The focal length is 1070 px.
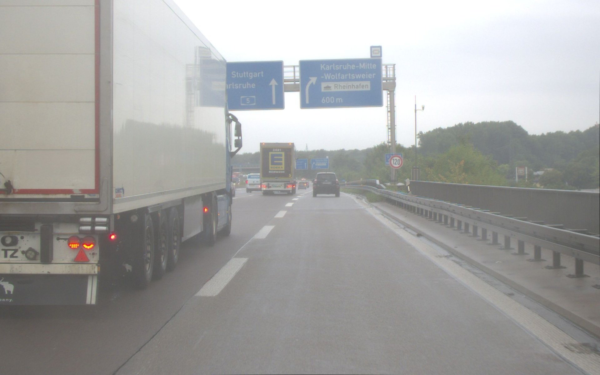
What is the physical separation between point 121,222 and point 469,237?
42.5 ft

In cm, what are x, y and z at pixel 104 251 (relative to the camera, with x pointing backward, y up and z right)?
(-981, -61, -177)

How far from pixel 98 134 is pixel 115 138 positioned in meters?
2.31

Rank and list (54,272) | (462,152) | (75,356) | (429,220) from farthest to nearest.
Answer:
(462,152)
(429,220)
(54,272)
(75,356)

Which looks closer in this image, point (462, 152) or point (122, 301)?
point (122, 301)

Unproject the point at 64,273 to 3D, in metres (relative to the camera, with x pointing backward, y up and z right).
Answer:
(-9.79, -0.81, -2.13)

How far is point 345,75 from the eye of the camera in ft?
254

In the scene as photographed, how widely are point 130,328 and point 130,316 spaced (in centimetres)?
16

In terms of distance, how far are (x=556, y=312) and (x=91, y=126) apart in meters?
5.35

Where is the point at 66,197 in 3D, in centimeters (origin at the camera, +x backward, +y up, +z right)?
(-981, -13, -213)

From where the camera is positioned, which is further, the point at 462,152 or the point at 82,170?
the point at 462,152

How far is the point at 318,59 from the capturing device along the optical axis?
254 feet

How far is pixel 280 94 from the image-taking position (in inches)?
3060

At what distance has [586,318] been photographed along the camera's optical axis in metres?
10.6

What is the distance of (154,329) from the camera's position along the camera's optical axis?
10.4 metres

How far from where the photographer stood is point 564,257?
49.6ft

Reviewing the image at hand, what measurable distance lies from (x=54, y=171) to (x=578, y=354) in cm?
491

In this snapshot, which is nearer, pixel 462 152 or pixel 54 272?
pixel 54 272

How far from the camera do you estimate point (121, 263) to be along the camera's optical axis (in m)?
9.90

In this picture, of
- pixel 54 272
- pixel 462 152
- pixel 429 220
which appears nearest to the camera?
pixel 54 272

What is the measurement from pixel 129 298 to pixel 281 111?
68.2m

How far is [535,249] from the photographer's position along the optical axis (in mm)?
19038

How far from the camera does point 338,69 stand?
7751cm
